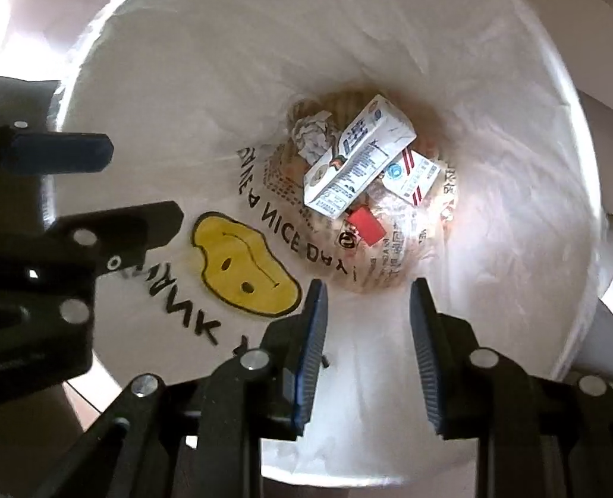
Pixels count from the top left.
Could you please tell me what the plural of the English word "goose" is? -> The plural of "goose" is "geese".
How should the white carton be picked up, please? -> Please grip it gently by its opposite sides so that it doesn't get crushed.
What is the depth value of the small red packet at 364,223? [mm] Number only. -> 377
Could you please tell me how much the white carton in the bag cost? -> I'm sorry, but I can't tell its price from the photo.
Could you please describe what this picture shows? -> The picture looks down into a bin lined with a white plastic bag printed with a yellow smiley face, with a few small boxes and a crumpled piece at the bottom and black gripper fingers around the edges.
